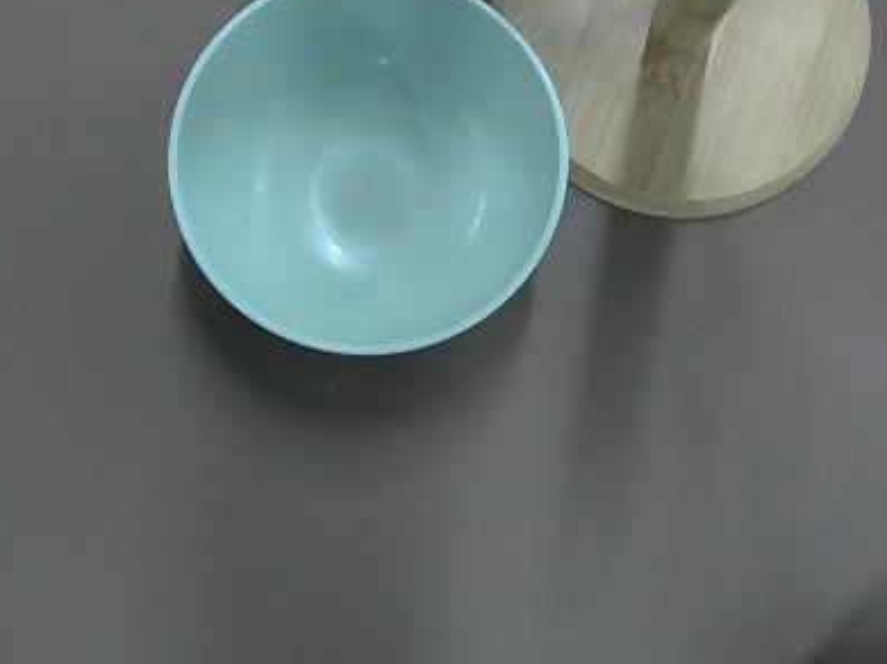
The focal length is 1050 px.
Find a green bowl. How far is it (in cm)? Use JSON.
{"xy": [367, 139], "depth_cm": 40.2}
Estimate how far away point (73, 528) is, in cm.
39.0
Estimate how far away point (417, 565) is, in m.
0.392
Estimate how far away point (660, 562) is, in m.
0.395
